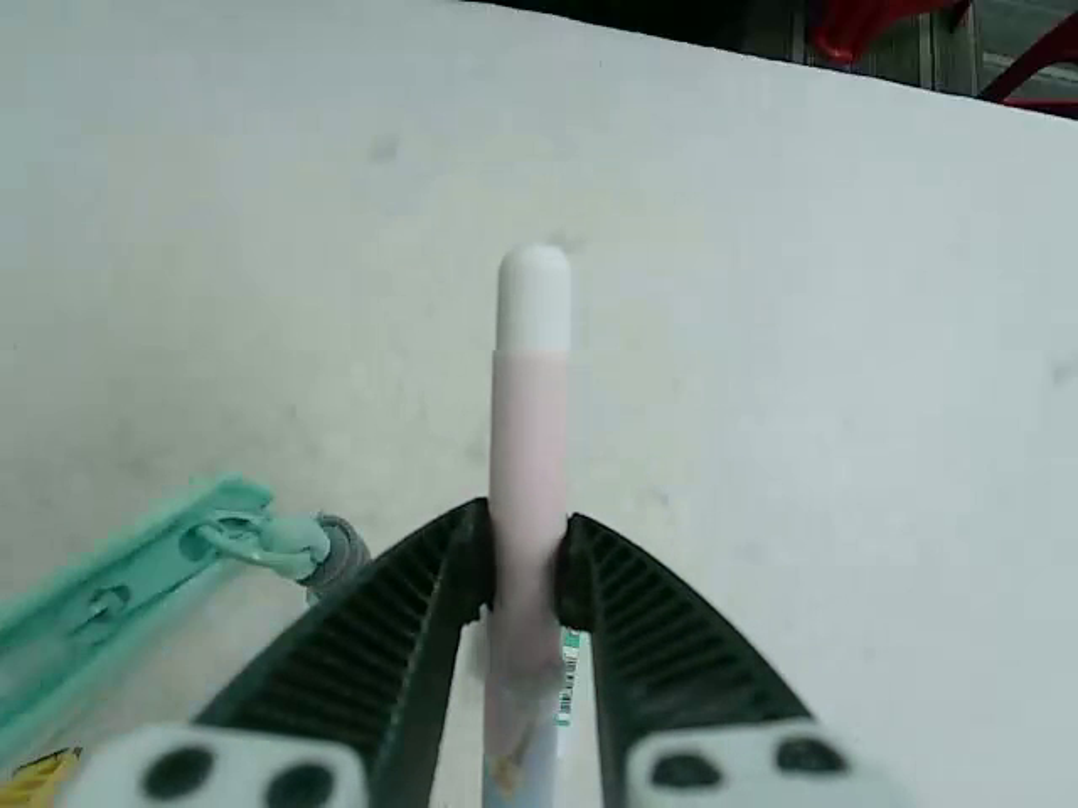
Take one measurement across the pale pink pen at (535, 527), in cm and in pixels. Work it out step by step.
Real size: about 1.2 cm
Opposite edges: (495, 526), (565, 528)
Apparent size = sqrt((565 - 495)^2 + (528 - 526)^2) = 70 px
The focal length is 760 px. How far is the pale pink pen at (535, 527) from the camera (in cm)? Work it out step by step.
Distance from the camera = focal length * real size / apparent size = 760 * 1.2 / 70 = 13.0 cm
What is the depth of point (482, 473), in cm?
33.8
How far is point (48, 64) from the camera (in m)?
0.382
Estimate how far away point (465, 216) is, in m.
0.372
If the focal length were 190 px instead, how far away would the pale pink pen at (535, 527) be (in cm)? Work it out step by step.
Distance from the camera = focal length * real size / apparent size = 190 * 1.2 / 70 = 3.3 cm
